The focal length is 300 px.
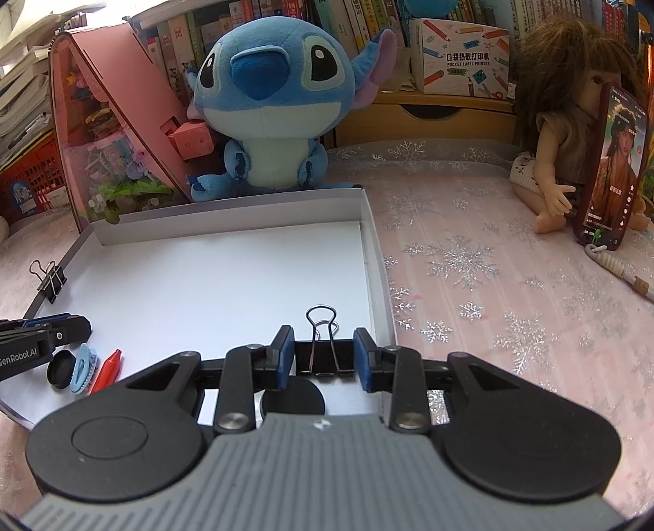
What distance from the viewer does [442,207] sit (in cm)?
27.6

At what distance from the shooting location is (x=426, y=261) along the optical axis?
0.227 metres

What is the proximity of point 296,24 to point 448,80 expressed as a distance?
19.6cm

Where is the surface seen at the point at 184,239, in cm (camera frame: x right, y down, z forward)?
(-13.3, -2.0, 27.3)

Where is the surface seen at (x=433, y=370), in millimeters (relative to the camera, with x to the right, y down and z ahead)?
(33, 33, 84)

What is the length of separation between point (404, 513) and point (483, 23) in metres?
0.472

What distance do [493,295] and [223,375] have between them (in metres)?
0.192

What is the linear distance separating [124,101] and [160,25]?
154 mm

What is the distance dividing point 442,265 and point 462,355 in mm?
146

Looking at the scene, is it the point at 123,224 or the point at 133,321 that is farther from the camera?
the point at 123,224

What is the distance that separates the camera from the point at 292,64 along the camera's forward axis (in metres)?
0.196

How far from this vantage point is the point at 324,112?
234 millimetres

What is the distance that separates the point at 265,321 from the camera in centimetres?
19.8

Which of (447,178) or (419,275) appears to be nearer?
(419,275)

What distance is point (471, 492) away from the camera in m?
0.035

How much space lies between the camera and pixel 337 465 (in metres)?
0.044

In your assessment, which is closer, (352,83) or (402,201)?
(352,83)

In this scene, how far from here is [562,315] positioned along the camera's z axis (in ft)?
0.564

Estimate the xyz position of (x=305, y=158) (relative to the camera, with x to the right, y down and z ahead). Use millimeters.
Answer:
(-16, -90, 260)

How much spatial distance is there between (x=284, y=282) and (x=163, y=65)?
32.8 cm

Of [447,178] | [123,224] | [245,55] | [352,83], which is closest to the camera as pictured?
[245,55]

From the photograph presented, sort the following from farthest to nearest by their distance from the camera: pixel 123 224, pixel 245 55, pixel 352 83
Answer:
1. pixel 123 224
2. pixel 352 83
3. pixel 245 55

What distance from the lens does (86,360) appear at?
0.160m
